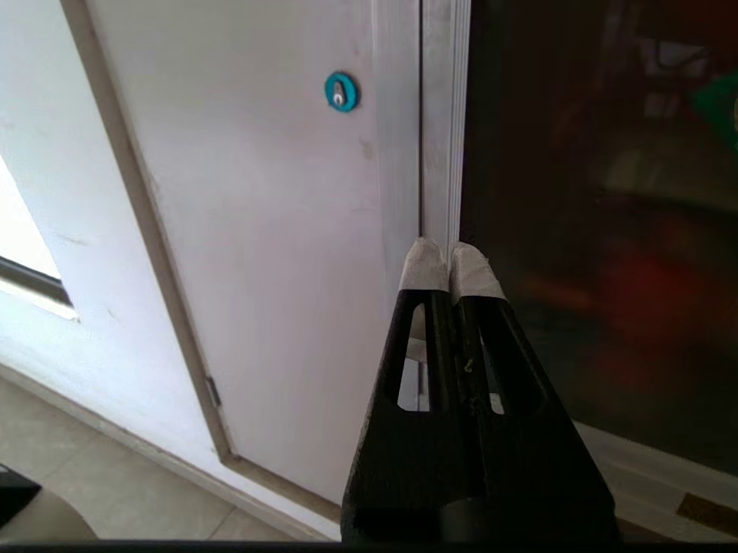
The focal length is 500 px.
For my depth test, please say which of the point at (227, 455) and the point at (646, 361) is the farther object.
The point at (227, 455)

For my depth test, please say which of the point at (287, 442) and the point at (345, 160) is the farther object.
The point at (287, 442)

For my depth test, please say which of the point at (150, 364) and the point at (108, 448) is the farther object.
The point at (108, 448)

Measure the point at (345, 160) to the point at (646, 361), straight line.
0.46 meters

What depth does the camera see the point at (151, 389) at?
1.38 meters

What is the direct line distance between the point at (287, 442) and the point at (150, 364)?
0.41 meters

